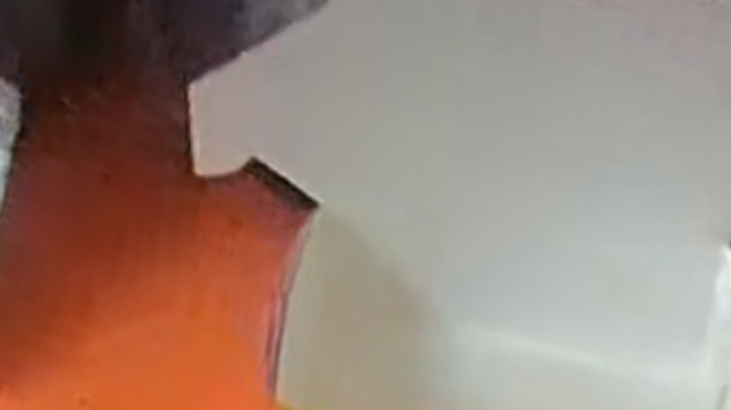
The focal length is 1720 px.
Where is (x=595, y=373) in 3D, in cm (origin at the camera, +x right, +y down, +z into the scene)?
(9.8, 7.2, 73.2)

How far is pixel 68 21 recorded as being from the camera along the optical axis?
2.544 feet

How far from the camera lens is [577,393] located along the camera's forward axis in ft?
2.419

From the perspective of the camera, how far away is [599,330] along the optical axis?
72.1cm

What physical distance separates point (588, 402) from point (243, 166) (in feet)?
0.588

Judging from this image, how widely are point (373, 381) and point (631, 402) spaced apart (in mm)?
113

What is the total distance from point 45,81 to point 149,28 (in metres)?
0.065

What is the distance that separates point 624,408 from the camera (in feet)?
2.409

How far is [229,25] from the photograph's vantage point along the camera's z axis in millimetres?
738

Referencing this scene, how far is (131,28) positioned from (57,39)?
0.129 ft

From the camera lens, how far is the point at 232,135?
2.341 feet

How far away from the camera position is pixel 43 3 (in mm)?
772

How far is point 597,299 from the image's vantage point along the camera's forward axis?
28.05 inches

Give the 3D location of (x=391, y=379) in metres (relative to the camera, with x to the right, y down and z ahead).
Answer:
(0.011, 0.077, 0.759)

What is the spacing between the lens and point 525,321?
72.9 cm

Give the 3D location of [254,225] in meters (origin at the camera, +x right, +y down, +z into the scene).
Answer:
(-0.048, 0.009, 0.735)
